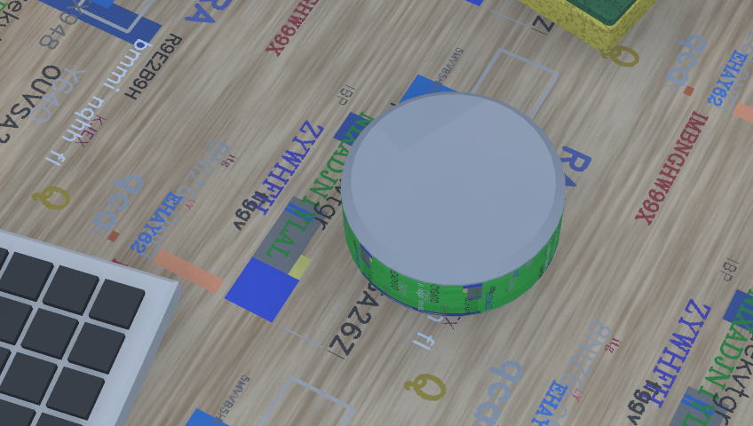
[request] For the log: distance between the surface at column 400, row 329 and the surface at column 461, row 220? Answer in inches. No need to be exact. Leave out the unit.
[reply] 2
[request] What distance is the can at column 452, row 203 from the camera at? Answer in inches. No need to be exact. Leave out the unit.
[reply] 23
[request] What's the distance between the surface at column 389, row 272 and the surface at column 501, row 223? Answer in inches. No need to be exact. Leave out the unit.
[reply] 2
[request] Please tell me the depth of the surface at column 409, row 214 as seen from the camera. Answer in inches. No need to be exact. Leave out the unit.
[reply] 22
